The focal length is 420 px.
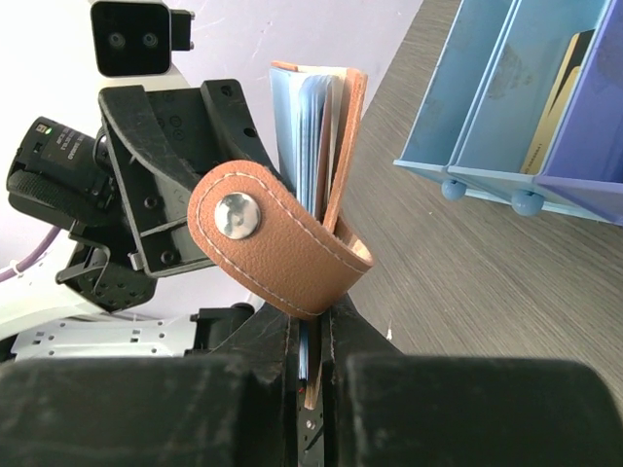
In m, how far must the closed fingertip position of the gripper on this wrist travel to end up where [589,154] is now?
0.179

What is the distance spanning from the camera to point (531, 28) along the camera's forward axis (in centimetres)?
28.3

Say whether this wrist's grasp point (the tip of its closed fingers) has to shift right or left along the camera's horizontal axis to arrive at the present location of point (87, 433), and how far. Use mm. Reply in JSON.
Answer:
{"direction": "left", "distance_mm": 17}

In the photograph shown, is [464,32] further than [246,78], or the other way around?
[246,78]

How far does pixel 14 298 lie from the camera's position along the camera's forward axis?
1.220ft

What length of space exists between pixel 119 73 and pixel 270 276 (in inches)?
8.16

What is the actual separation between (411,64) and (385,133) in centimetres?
9.5

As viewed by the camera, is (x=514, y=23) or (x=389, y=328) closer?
(x=514, y=23)

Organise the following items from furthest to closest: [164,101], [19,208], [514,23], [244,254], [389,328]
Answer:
[389,328], [19,208], [514,23], [164,101], [244,254]

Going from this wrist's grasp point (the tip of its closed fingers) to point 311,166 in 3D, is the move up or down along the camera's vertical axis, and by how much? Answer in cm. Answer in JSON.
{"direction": "up", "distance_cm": 3.5}

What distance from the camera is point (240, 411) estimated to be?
0.034m

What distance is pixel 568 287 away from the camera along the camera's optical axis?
263 mm

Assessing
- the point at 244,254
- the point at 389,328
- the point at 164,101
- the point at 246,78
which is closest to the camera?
the point at 244,254

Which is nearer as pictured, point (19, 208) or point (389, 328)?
point (19, 208)

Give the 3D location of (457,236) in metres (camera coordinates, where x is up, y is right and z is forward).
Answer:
(-0.003, 0.130, 0.372)

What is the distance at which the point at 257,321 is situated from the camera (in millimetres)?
97

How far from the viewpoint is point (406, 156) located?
0.355m

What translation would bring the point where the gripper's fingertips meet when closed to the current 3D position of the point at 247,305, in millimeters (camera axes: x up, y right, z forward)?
(-72, -79, 369)

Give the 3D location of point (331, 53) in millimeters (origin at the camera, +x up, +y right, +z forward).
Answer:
(274, 31, 640)

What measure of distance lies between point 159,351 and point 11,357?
14.8cm

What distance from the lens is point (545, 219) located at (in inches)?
11.58

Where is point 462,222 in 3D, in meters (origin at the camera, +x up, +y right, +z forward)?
(0.010, 0.135, 0.371)

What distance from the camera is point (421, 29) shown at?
1.789ft

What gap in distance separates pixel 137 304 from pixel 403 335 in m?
0.240

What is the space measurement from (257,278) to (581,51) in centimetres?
30.1

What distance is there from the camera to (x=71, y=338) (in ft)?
1.504

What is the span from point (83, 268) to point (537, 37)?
0.379 m
